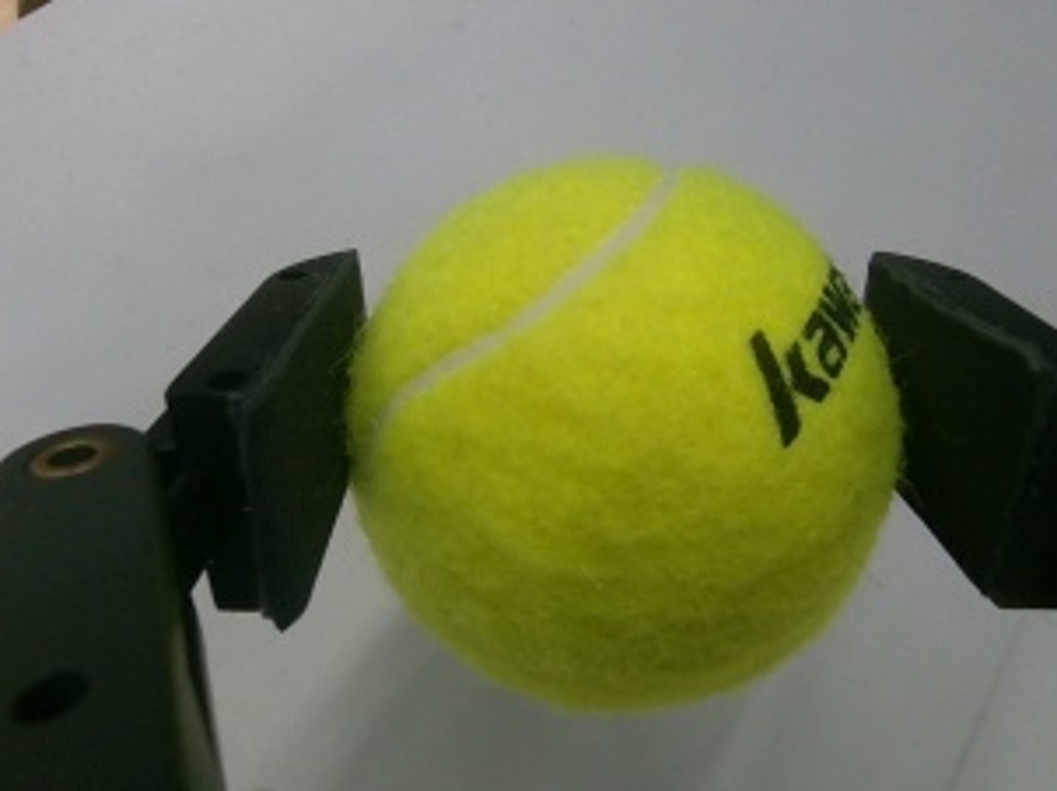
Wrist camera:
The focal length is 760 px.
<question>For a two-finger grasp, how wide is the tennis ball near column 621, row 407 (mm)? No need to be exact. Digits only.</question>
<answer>66</answer>
